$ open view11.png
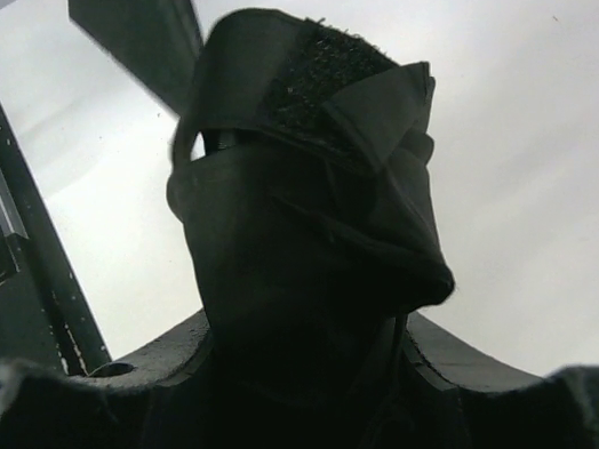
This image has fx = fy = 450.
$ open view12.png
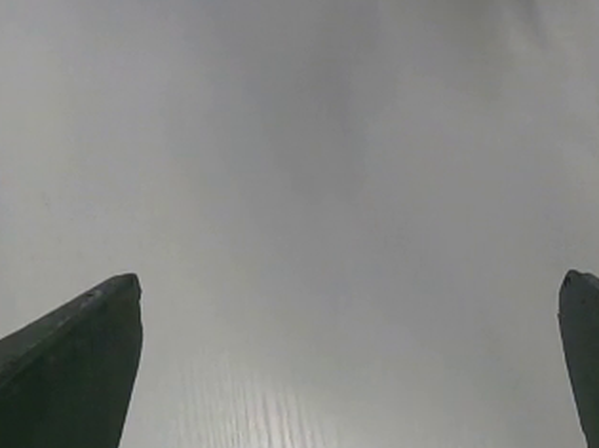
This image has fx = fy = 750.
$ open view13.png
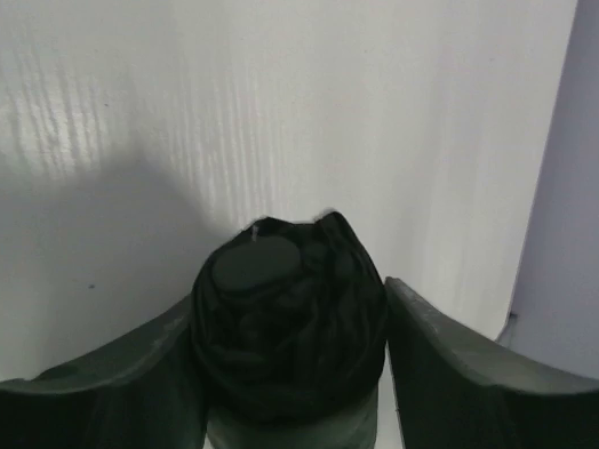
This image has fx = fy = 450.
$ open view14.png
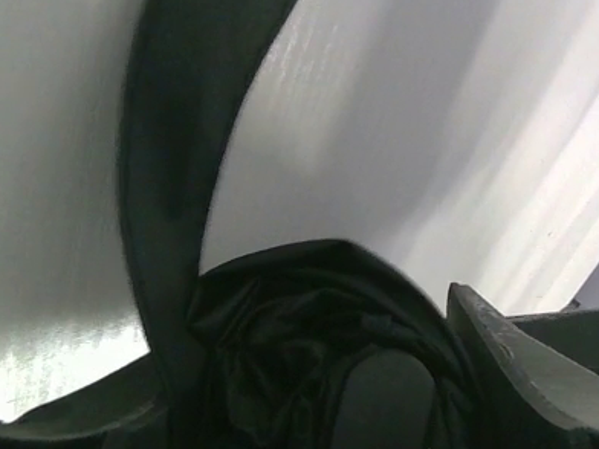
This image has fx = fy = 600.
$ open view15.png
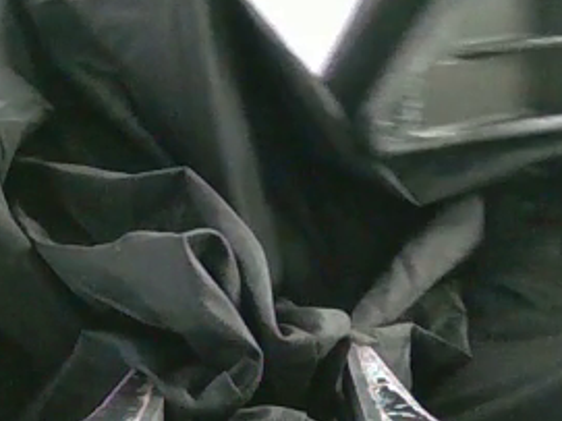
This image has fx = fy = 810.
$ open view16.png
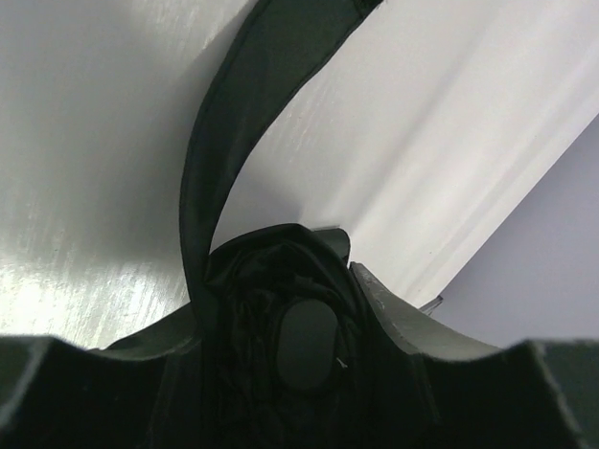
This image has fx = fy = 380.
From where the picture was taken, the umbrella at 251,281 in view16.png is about 10.8 cm away.
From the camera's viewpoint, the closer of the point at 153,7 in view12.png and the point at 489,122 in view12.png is the point at 153,7 in view12.png.
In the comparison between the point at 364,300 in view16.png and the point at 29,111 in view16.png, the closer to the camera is the point at 29,111 in view16.png.
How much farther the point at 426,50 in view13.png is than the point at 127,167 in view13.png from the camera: 13.0 cm.
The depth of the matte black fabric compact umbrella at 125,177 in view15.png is 18.4 cm.
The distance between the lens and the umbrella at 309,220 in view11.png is 8.2 cm.
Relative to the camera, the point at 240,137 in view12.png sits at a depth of 35.3 cm.
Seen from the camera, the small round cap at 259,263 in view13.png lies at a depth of 11.6 cm.
